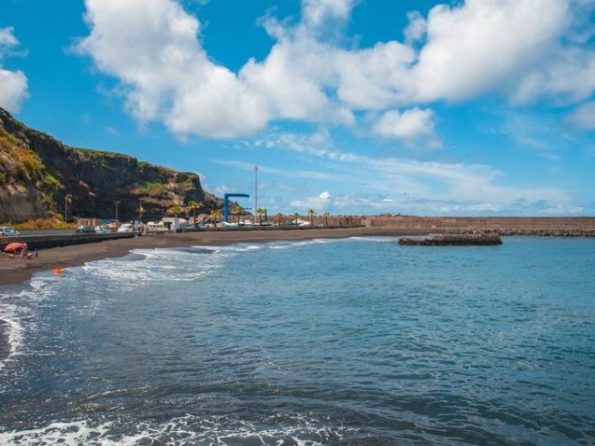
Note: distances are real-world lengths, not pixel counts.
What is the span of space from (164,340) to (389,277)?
74.6ft

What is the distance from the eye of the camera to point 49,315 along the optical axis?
17188mm

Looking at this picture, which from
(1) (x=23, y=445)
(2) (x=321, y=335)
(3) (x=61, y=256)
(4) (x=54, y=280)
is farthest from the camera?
(3) (x=61, y=256)

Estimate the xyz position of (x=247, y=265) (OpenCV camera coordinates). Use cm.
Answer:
(-446, 375, 4173)

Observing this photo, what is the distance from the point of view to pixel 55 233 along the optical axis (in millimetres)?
57455

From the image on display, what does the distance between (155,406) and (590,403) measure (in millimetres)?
8938

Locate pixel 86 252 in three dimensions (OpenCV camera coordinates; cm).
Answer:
(-2067, 289, 4573)

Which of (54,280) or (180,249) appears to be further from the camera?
(180,249)

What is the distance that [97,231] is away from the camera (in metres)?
71.6

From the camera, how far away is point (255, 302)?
22187mm

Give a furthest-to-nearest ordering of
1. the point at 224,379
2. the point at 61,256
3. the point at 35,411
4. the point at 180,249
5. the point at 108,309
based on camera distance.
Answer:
the point at 180,249
the point at 61,256
the point at 108,309
the point at 224,379
the point at 35,411

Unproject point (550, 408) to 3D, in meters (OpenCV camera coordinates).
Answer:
(5.14, 3.78, 9.90)

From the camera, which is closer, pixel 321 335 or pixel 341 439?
pixel 341 439

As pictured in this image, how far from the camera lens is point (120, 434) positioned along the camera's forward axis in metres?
7.68

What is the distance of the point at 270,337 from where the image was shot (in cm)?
1526

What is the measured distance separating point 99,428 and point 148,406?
1172 millimetres

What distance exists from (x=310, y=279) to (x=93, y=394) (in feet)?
76.7

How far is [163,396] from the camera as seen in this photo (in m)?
9.56

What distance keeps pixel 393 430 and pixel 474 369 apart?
16.8 ft

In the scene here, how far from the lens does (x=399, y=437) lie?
26.4 ft

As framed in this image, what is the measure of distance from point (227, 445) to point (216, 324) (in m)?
9.76

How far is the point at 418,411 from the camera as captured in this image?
931 centimetres

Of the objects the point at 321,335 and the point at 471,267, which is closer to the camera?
the point at 321,335
